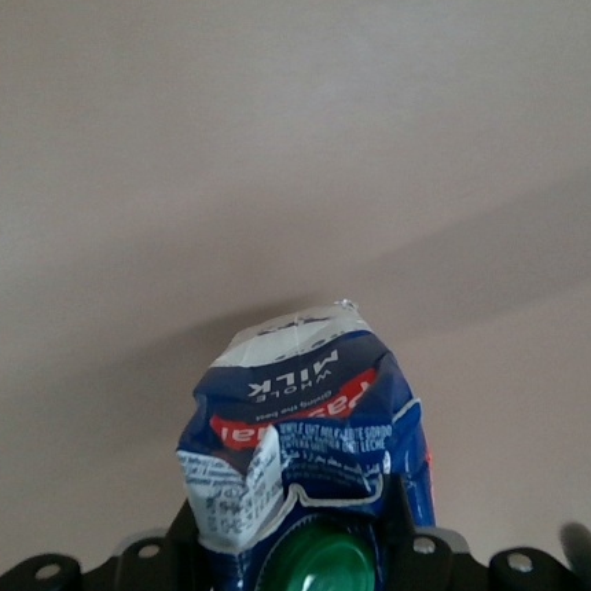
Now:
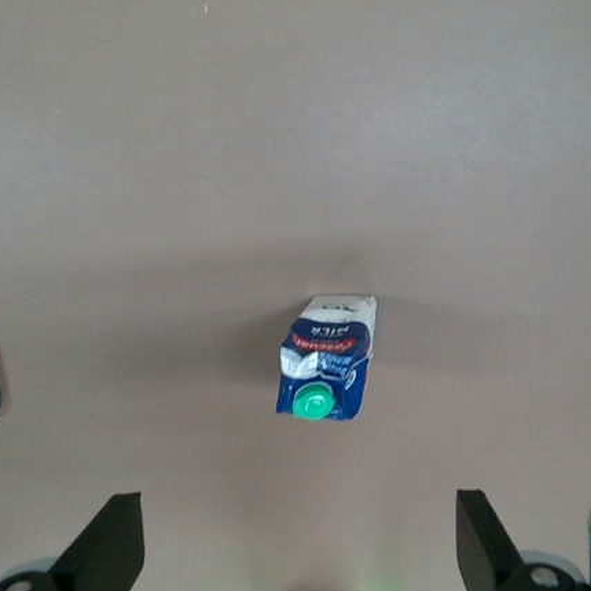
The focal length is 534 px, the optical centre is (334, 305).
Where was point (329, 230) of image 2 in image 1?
[340, 206]
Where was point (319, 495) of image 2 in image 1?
hidden
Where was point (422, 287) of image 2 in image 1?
[494, 247]
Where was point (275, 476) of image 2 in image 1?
hidden
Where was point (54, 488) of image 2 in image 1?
out of view
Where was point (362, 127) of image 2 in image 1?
[344, 36]
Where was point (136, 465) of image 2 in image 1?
out of view
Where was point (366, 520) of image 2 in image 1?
hidden
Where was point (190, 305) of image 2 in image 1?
[174, 376]
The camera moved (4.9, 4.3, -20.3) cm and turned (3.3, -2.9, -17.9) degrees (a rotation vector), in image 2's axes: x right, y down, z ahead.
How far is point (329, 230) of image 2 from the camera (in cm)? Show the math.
Same point in image 1: (340, 206)
Lens distortion: small
Corrected for the turn = (340, 206) rotated by (-3.3, 2.9, 17.9) degrees = (392, 248)
Disparity in x = 392 - 329 = 63 px
Pixels from centre = 392 - 334 = 58 px
Depth = (focal length * move right - pixels from centre * move ahead) / disparity = (534 * 4.9 - 58 * (-20.3)) / 63 = (2616.6 - (-1177.4)) / 63 = 3794 / 63 = 60.2 cm
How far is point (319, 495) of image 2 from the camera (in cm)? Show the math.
Same point in image 1: hidden, so can't triangulate
Depth by eye ~ 68.8 cm
